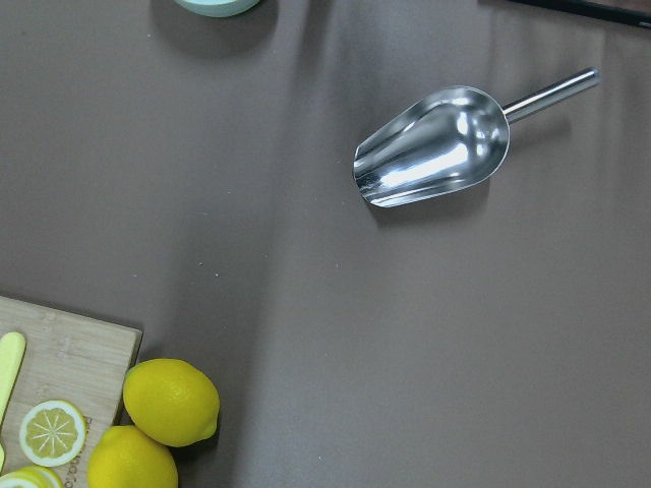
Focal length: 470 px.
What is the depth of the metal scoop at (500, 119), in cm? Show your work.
Actual size ≈ 24.0 cm
Edges: (354, 178), (599, 80)
Apparent size = √((599 - 354)² + (178 - 80)²) = 264 px
Distance from the camera = focal length · actual size / apparent size = 470 · 24.0 / 264 = 42.7 cm
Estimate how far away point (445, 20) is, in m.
0.495
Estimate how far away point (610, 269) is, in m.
0.464
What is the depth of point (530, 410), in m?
0.448
